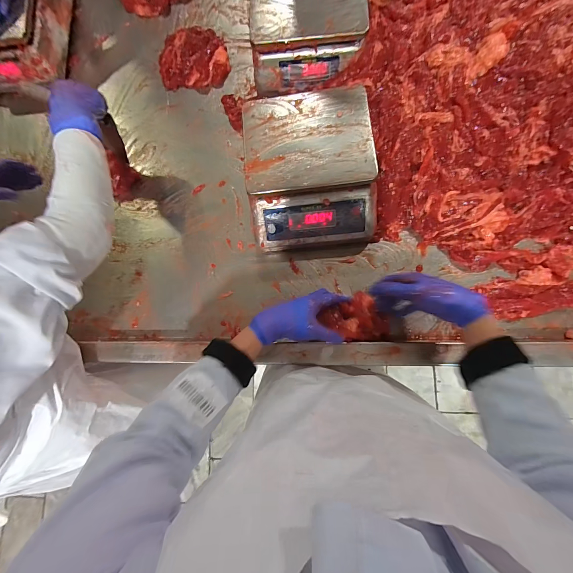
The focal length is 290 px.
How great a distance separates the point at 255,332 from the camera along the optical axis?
16.22 inches

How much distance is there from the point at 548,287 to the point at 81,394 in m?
0.83

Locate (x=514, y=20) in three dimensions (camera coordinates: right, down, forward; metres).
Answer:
(0.420, -0.490, 0.534)

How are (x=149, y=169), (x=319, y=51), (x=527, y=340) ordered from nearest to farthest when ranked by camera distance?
(x=527, y=340)
(x=319, y=51)
(x=149, y=169)

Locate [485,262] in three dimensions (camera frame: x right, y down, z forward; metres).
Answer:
(0.356, -0.043, 0.518)

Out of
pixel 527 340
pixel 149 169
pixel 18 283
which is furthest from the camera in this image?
pixel 149 169

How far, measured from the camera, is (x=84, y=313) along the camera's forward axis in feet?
1.98

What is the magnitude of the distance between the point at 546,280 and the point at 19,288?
78.0 centimetres

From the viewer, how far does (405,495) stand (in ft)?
0.51

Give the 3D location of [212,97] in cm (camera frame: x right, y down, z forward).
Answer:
(-17.1, -43.6, 66.7)

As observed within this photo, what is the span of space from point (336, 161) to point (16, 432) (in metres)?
0.64

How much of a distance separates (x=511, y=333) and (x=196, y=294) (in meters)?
0.59

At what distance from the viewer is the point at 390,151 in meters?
0.55

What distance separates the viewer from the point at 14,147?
0.70 meters

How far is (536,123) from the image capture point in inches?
19.38

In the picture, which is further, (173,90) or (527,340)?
(173,90)

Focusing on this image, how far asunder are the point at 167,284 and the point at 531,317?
67.9 cm

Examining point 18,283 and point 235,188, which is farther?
point 235,188

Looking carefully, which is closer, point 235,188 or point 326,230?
point 326,230

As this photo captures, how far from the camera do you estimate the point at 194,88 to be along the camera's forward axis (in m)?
0.67

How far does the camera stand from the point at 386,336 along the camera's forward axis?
0.52m

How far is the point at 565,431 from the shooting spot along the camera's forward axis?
29.9 centimetres

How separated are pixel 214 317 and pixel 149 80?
0.60 metres
